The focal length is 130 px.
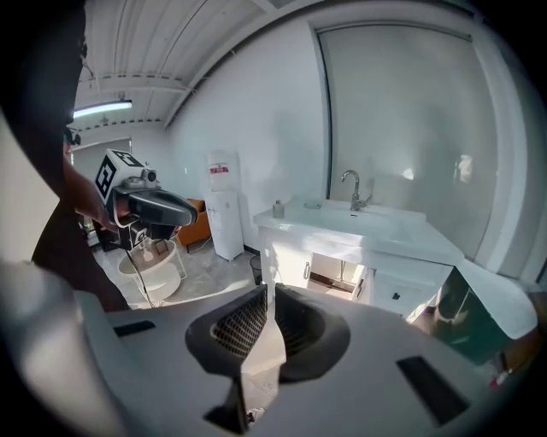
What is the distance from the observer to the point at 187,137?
198.5 centimetres

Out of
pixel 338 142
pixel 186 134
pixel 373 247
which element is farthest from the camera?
pixel 186 134

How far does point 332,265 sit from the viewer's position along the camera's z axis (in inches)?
41.26

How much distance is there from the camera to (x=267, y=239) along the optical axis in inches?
29.11

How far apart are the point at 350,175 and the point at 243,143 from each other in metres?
1.08

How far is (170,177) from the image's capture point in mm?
3304

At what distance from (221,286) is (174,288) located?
1.577 ft

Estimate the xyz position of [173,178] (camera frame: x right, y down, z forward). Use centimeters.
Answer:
(-293.1, -121.8, 313.8)

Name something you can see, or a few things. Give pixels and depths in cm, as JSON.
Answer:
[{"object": "handle", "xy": [305, 270], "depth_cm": 65.0}]

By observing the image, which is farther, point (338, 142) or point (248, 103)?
point (248, 103)

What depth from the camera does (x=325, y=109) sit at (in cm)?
74.4

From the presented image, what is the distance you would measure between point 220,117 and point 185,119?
1479mm

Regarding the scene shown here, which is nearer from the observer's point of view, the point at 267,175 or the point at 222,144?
the point at 267,175

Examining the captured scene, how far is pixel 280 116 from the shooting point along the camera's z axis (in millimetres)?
899

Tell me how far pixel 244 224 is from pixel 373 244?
54.42 inches

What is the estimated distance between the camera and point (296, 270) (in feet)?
2.27

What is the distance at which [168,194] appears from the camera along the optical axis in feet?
0.64

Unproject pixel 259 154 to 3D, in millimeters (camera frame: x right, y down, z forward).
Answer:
(-132, -624, 1150)
